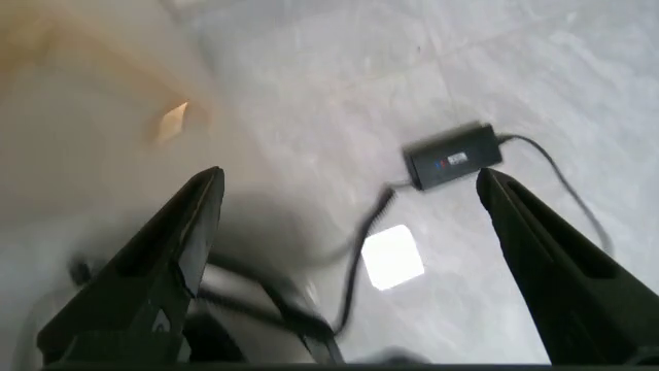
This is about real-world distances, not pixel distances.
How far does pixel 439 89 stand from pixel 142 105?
684 mm

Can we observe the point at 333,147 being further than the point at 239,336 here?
Yes

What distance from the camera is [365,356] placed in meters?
0.774

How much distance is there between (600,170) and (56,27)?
1123 millimetres

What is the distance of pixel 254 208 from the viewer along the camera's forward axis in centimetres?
77.5

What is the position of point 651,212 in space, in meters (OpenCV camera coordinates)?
(0.723, 0.062, 0.747)

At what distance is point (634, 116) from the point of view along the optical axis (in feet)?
2.468

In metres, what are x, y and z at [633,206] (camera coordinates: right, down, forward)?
(0.686, 0.049, 0.748)

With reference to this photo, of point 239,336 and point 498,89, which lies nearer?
point 239,336

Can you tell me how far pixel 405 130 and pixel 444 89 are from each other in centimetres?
13.1

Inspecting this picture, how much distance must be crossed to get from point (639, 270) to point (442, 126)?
54.8 centimetres

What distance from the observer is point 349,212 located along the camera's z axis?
0.773 m

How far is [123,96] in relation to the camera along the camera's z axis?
770 millimetres

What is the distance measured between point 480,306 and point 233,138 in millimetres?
683

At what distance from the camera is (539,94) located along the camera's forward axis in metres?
0.757

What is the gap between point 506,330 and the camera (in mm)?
762

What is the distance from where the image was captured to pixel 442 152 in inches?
30.14

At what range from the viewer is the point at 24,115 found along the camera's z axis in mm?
767

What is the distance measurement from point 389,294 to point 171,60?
73.7 centimetres

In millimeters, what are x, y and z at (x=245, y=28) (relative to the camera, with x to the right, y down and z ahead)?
(-190, -361, 772)
